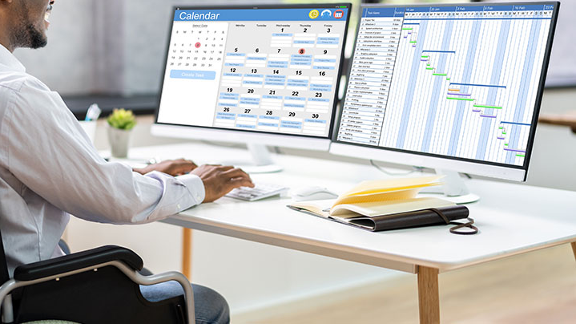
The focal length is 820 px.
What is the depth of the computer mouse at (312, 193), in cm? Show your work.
Opposite edges: (292, 197), (338, 195)
Actual size ≈ 10.3 cm
Size in the image = √((338 − 292)² + (197 − 195)²) = 46 px
Distance from the camera = focal length × actual size / size in the image = 820 × 10.3 / 46 = 183.6 cm
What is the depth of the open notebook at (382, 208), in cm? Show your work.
Opposite edges: (289, 206), (469, 210)
Actual size ≈ 35.2 cm
Size in the image = √((469 − 289)² + (210 − 206)²) = 180 px
Distance from the camera = focal length × actual size / size in the image = 820 × 35.2 / 180 = 160.4 cm
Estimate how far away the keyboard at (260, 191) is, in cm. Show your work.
Opposite edges: (229, 198), (284, 186)
Actual size ≈ 12.7 cm
Size in the image = √((284 − 229)² + (198 − 186)²) = 56 px
Distance from the camera = focal length × actual size / size in the image = 820 × 12.7 / 56 = 186.0 cm
